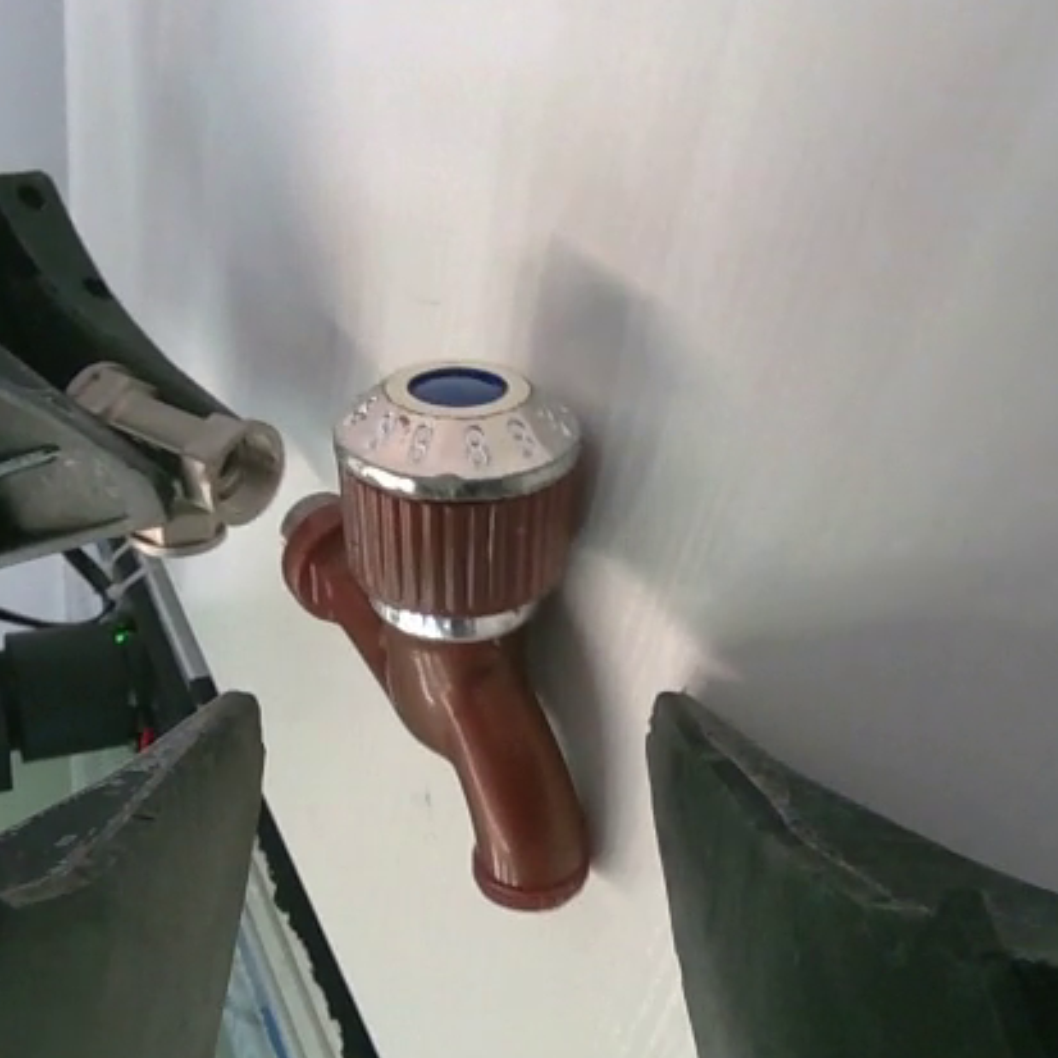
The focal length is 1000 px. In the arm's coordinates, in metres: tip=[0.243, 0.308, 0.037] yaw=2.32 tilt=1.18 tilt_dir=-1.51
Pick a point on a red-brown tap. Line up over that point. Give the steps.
Red-brown tap: at (441, 546)
Going straight down, the gripper lands at: (626, 678)
Gap right in the image ~ -0.009 m
Gap up in the image ~ 0.023 m
Image right, in the arm's axes = (cos(yaw), sin(yaw)) = (cos(2.32), sin(2.32)) = (-0.681, 0.732)
Image up, in the arm's axes = (-sin(yaw), cos(yaw)) = (-0.732, -0.681)
Move = gap right * image right + gap up * image up = -0.009 * (-0.681, 0.732) + 0.023 * (-0.732, -0.681) = (-0.011, -0.022) m
Target = tip + move = (0.243, 0.308) + (-0.011, -0.022) = (0.232, 0.286) m
Distance to move = sqrt((-0.011)**2 + (-0.022)**2) = 0.025 m
Lined up to begin with (within 0.02 m)? 0.025 >= 0.02, so no
